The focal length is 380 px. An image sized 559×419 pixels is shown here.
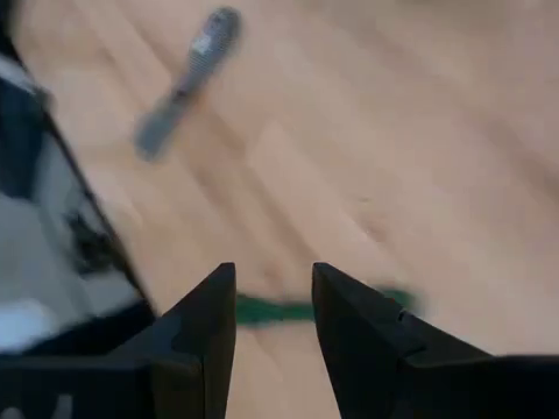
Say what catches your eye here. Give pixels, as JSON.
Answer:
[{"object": "green cable", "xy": [396, 298]}]

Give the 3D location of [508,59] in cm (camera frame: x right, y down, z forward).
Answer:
(11.5, -7.6, 20.3)

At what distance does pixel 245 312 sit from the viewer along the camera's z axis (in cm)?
32.1

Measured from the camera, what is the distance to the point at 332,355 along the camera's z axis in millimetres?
91

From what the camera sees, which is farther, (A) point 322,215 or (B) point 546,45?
(A) point 322,215

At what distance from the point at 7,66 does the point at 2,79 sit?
0.232 feet

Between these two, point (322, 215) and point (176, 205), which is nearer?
point (322, 215)

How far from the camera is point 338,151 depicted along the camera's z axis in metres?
0.260

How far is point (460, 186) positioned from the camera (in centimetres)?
22.1

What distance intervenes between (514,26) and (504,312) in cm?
14.8

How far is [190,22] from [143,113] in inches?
4.09

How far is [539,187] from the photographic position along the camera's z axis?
0.201m

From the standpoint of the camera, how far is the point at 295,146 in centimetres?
27.9

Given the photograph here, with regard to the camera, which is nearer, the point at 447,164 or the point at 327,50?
the point at 447,164

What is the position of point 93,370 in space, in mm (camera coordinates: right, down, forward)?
(-17, 15, 33)

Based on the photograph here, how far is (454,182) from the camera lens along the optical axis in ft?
0.729

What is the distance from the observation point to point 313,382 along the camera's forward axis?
290mm

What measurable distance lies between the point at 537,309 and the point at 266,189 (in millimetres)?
183
